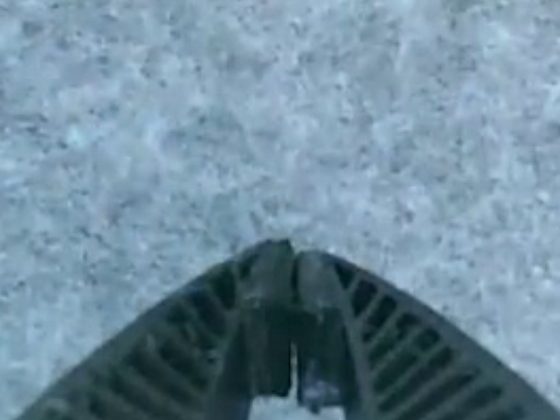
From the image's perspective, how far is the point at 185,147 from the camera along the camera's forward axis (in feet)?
0.49

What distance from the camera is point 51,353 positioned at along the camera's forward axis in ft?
0.51

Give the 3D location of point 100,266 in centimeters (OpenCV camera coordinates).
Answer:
(-2.7, 0.8, 15.3)

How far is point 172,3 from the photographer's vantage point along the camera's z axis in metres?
0.15

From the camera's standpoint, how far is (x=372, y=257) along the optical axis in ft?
0.47

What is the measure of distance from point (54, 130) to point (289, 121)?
3.6 cm

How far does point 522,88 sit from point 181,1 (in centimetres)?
5.5

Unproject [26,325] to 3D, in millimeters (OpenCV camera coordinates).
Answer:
(-37, 17, 155)

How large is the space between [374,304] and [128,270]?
46 millimetres

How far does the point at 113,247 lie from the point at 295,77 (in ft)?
0.12

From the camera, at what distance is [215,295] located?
0.419 ft

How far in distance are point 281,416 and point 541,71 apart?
64mm

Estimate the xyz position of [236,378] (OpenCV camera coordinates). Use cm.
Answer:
(-0.5, 2.0, 11.9)

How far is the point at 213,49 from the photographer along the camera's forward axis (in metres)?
0.15

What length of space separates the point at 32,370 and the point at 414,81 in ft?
0.23

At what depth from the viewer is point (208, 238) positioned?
0.491 ft

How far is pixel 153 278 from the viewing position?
15.1cm

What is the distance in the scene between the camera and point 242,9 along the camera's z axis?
0.15 metres
